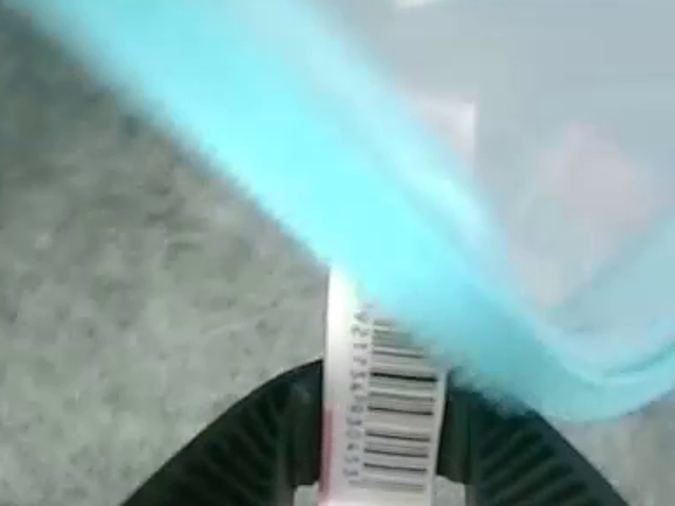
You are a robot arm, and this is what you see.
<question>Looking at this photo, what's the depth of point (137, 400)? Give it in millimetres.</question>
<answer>218 millimeters</answer>
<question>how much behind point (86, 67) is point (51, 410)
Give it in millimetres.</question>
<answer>45 millimeters</answer>
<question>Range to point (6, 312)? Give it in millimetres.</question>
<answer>210 millimeters</answer>
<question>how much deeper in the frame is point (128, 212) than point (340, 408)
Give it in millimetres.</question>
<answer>72 millimeters</answer>
